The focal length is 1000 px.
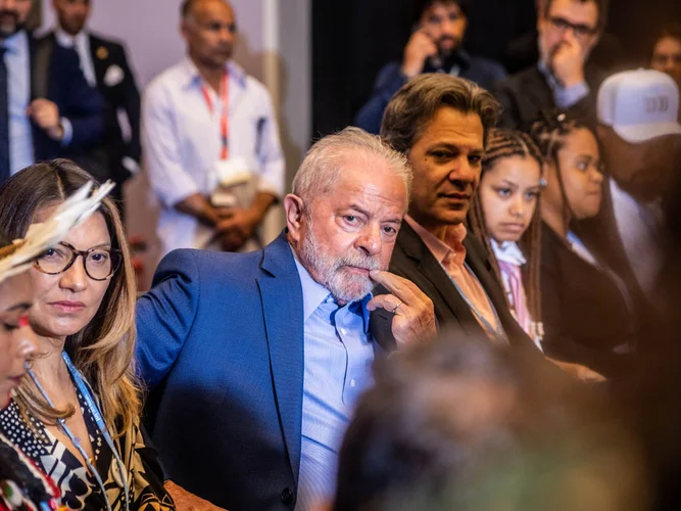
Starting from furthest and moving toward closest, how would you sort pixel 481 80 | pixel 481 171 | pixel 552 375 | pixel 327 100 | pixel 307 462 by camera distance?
pixel 327 100
pixel 481 80
pixel 481 171
pixel 307 462
pixel 552 375

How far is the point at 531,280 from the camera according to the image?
145 inches

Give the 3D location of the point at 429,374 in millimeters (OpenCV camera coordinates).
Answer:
(102, 136, 1143)

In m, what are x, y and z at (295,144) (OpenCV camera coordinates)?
(-0.26, -0.65, 5.90)

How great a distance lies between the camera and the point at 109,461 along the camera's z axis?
202cm

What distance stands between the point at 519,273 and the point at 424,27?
1.71 metres

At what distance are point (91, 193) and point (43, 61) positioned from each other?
103 inches

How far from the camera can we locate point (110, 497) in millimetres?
1989

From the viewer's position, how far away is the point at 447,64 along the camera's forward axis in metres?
4.86

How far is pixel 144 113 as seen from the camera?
15.8 feet

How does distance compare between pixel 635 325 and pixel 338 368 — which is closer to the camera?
pixel 338 368

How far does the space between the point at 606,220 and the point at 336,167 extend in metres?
1.79

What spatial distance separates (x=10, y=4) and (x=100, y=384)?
282 centimetres

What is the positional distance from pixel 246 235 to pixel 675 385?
387 centimetres

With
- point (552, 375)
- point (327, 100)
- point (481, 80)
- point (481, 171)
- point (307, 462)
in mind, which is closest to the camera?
point (552, 375)

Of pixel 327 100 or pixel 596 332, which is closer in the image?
pixel 596 332

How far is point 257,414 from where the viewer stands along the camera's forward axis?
245 centimetres

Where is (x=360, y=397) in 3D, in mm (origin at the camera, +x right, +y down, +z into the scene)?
(25, 174, 1232)

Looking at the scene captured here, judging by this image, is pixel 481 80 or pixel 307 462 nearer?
pixel 307 462

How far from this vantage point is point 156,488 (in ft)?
6.98

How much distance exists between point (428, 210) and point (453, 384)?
78.0 inches

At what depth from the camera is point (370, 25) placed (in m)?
5.48

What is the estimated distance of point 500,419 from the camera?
108cm
